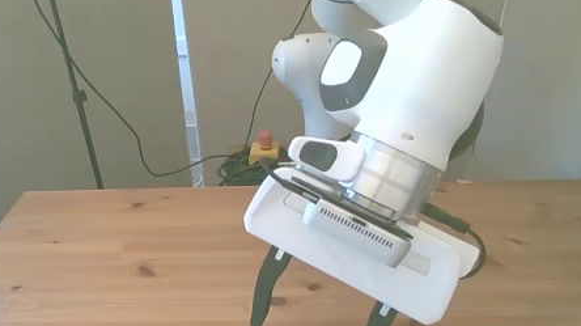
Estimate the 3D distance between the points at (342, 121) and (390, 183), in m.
0.114
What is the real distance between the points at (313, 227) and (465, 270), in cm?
13.6
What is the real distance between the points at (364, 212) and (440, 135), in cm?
8.8
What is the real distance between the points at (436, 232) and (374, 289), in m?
0.073
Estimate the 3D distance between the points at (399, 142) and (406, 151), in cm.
0.9
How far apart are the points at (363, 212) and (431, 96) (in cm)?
10.8
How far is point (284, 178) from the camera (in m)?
0.462
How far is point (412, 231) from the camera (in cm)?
44.1
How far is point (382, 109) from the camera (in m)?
0.424
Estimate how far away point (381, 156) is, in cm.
41.8
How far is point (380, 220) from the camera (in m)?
0.440
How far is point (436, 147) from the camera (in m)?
0.418
